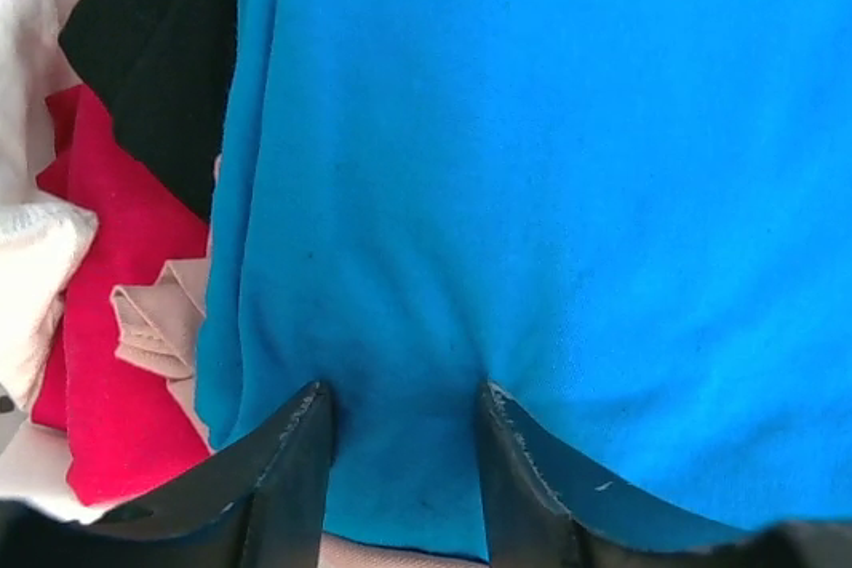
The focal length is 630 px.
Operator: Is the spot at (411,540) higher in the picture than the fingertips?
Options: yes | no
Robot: no
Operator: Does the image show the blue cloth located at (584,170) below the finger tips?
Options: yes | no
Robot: no
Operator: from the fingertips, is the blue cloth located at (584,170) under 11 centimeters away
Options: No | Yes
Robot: Yes
